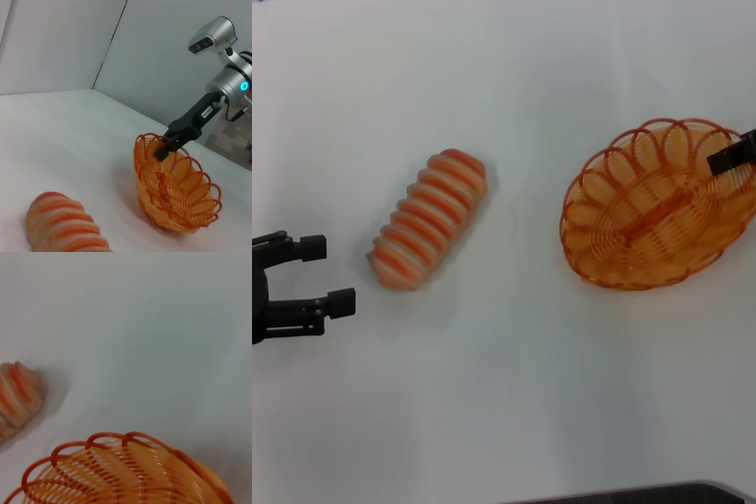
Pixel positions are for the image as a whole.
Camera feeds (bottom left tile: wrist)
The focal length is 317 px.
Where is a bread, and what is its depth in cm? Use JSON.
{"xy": [12, 396], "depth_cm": 29.1}
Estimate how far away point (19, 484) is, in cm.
28.7
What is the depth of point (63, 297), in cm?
37.9
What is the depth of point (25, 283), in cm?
41.7
